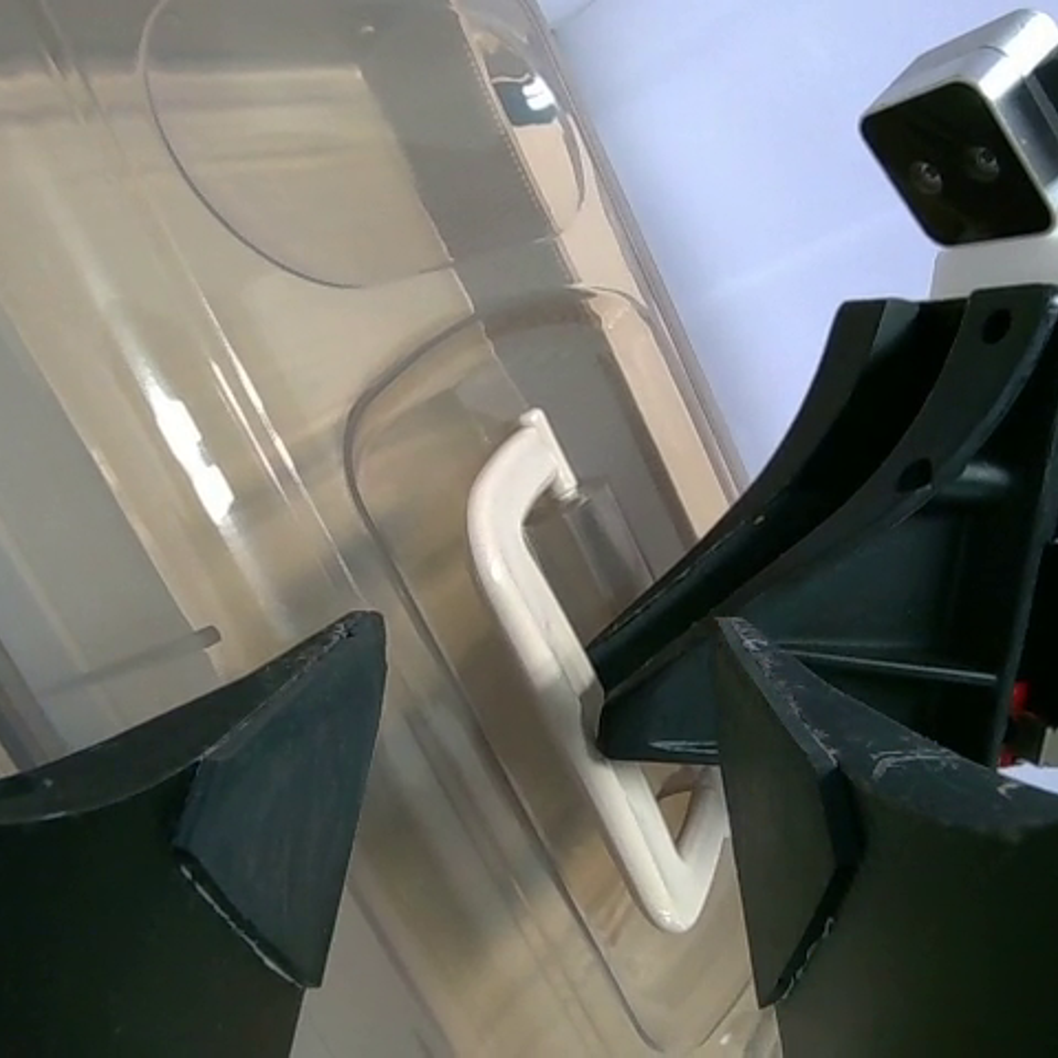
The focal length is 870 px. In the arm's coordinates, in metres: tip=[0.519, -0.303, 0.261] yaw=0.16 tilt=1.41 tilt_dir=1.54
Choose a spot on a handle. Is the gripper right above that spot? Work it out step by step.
Handle: at (527, 574)
Spot straight below the gripper: (425, 667)
Error right in the image ≈ 0.016 m
Error up in the image ≈ 0.021 m
Image right, in the arm's axes = (cos(yaw), sin(yaw)) = (cos(0.16), sin(0.16)) = (0.987, 0.159)
Image up, in the arm's axes = (-sin(yaw), cos(yaw)) = (-0.159, 0.987)
Move = error right * image right + error up * image up = 0.016 * (0.987, 0.159) + 0.021 * (-0.159, 0.987) = (0.012, 0.023) m
Goal = tip + move = (0.519, -0.303) + (0.012, 0.023) = (0.531, -0.280) m
Length of the move = sqrt(0.012^2 + 0.023^2) = 0.026 m
Lined up (within 0.02 m)? 0.026 >= 0.02, so no
